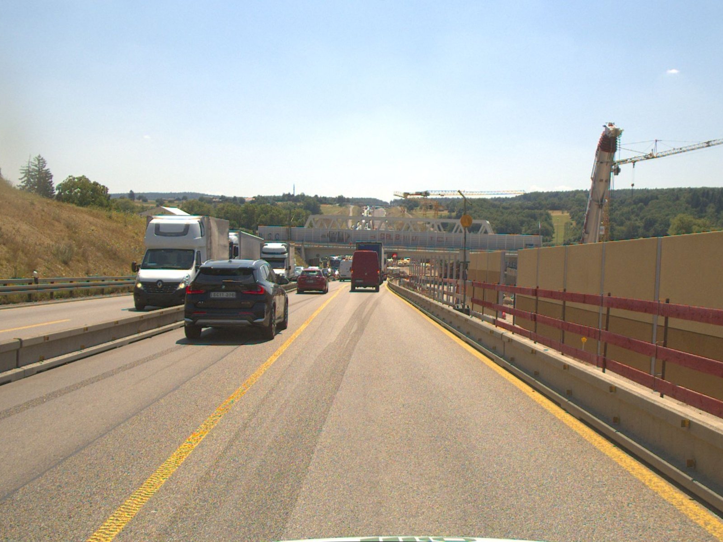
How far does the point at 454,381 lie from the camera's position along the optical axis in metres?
9.89

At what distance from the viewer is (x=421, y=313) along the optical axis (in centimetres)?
2542

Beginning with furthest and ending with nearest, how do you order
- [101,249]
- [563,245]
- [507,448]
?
1. [101,249]
2. [563,245]
3. [507,448]

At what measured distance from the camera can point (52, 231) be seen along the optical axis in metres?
49.6

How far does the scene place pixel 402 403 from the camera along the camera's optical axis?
325 inches

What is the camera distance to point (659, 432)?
585 cm

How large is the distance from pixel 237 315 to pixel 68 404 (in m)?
6.07

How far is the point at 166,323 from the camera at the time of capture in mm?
17064

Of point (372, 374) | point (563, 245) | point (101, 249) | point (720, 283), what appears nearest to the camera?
point (372, 374)

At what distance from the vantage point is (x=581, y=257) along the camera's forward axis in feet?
96.5

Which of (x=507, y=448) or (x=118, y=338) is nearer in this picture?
(x=507, y=448)

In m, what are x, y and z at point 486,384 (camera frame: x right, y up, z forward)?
(1.67, -1.45, 9.70)

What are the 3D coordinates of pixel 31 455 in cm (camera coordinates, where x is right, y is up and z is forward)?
(-265, -141, 595)

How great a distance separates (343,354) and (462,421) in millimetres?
5616

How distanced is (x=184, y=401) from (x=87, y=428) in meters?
1.50

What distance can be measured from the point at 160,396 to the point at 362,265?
40266 mm

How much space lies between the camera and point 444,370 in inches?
432

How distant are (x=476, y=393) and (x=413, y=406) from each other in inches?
47.4

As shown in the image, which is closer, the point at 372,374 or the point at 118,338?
the point at 372,374

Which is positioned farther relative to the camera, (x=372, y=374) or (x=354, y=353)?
(x=354, y=353)

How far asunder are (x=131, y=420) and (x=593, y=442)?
4346 mm

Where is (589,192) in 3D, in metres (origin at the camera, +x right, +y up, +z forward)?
(14.23, 4.66, 45.22)

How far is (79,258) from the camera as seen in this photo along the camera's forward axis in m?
47.7
